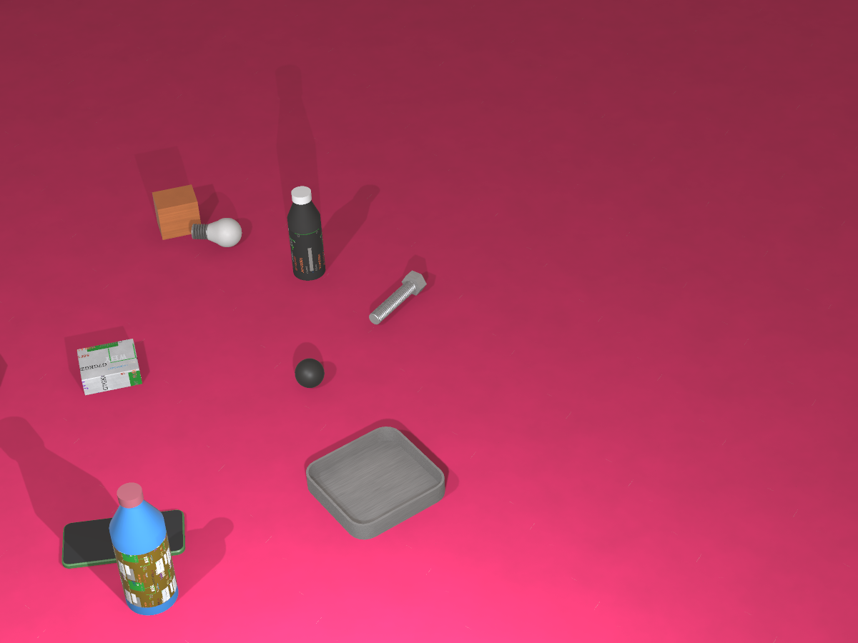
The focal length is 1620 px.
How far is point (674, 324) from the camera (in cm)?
242.5
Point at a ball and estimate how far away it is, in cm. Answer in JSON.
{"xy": [309, 373], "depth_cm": 231.5}
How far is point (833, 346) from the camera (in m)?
2.37
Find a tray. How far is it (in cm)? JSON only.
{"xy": [375, 482], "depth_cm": 218.9}
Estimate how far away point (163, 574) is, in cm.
199.8
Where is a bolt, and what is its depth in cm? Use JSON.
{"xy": [399, 296], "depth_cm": 246.2}
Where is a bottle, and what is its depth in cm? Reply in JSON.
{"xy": [305, 236], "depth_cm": 248.0}
